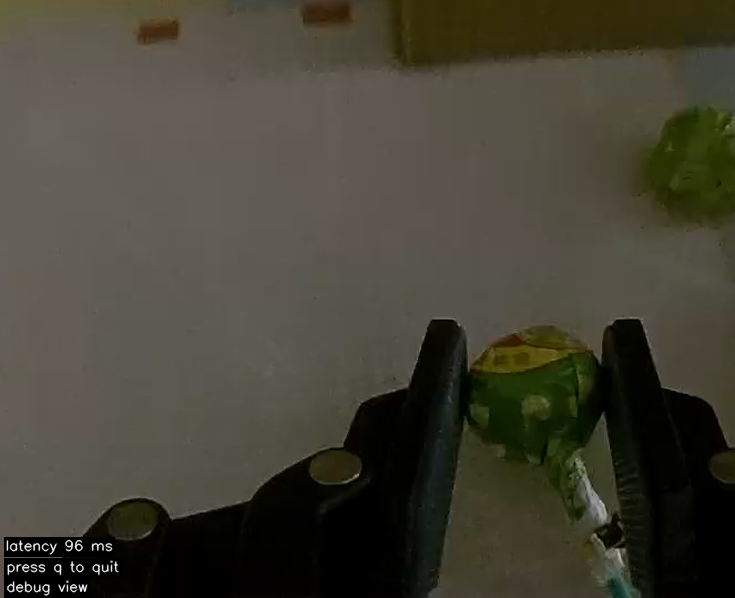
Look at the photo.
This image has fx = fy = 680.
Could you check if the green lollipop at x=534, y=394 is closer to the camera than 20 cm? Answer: yep
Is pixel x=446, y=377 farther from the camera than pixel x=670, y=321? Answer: nope
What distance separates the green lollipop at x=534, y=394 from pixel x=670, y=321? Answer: 5.0 cm
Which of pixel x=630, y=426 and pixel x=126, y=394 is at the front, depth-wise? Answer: pixel x=630, y=426
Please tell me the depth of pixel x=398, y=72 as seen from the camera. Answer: 15.8 cm
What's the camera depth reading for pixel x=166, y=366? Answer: 14.5 cm
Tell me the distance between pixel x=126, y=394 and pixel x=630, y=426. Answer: 10.6 cm
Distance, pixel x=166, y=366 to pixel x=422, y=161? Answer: 7.3 cm
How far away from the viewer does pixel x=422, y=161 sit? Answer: 15.1 cm
